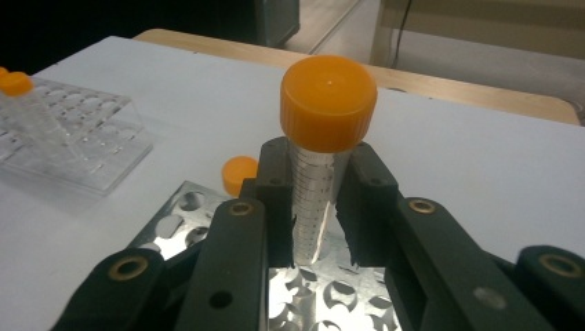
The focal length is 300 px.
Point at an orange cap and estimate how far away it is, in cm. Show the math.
Location: (240, 167)
Edge pixels: (224, 187), (251, 157)
Span in pixels = √((251 - 224)² + (187 - 157)²) = 40 px
True span ≈ 2.1 cm
Distance from the camera = focal length · true span / span in pixels = 300 · 2.1 / 40 = 15.8 cm
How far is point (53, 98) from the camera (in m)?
0.312
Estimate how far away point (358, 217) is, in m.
0.080
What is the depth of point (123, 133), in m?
0.327
